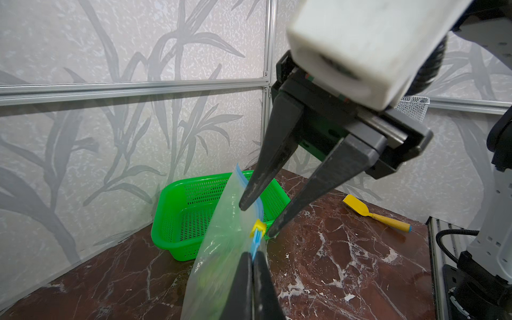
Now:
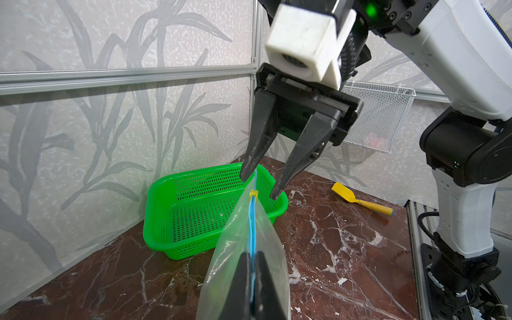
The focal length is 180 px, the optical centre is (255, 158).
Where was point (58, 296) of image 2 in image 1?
[73, 286]
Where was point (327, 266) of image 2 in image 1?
[333, 280]
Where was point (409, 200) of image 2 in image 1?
[430, 217]
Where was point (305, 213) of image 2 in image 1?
[313, 224]
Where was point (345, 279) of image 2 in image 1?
[352, 296]
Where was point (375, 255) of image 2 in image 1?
[388, 273]
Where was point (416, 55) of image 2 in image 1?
moved
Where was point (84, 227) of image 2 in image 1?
[101, 223]
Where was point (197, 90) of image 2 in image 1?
[211, 101]
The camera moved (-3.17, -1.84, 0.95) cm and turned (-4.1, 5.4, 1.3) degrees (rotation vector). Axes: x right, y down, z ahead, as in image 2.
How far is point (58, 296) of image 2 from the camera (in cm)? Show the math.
In image 1: (73, 286)
Lens distortion: small, but non-square pixels can throw off triangulation
Depth by eye: about 37.9 cm
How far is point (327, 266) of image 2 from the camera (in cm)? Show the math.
In image 1: (333, 280)
Lens distortion: small, but non-square pixels can throw off triangulation
Depth by eye: about 46.4 cm
